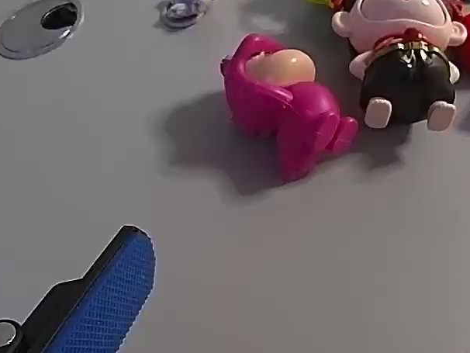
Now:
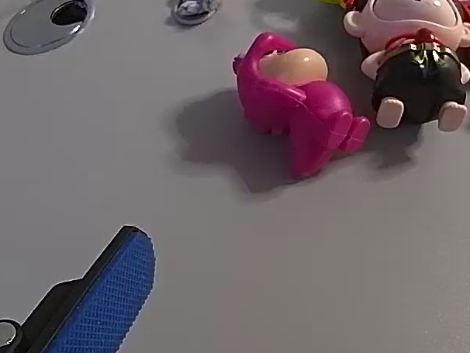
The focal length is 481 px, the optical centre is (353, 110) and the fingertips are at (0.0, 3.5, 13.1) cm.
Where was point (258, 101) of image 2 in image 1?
[246, 103]
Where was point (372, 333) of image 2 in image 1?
[363, 328]
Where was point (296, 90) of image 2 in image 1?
[283, 91]
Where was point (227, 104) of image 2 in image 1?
[215, 107]
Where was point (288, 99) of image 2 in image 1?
[275, 101]
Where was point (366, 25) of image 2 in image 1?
[354, 25]
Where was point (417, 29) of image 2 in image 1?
[405, 29]
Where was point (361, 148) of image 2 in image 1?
[349, 149]
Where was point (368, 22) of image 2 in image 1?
[355, 23]
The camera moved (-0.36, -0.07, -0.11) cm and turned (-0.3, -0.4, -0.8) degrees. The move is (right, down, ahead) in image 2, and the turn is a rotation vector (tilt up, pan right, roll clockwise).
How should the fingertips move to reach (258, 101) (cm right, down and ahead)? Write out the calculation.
Same point in image 1: (246, 103)
Lens distortion: small
With the camera's turn undone = (246, 103) rotated by (0.3, 0.4, 0.8) degrees = (250, 99)
Disparity in x = 250 − 258 = -8 px, too small to triangulate
Depth ≈ 20.0 cm
Right of the camera = (x − centre x) × depth ÷ focal length = (258 − 353) × 20.0 ÷ 481 = -4.0 cm
Down from the camera = (y − centre y) × depth ÷ focal length = (101 − 110) × 20.0 ÷ 481 = -0.4 cm
From the fingertips = (right, down, depth) − fingertips = (-4.0, -0.4, 20.0) − (0.0, 3.5, 13.1) = (-4.0, -3.9, 6.9) cm
Between the fingers? no
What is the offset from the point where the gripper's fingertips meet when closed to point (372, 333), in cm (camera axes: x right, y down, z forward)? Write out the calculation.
Same point in image 1: (363, 328)
Lens distortion: too large to triangulate
Depth ≈ 16.0 cm
Right of the camera ≈ 0.7 cm
Down from the camera ≈ 8.0 cm
From the fingertips = (right, down, depth) − fingertips = (0.7, 8.0, 16.0) − (0.0, 3.5, 13.1) = (0.7, 4.5, 2.9) cm
Between the fingers? no
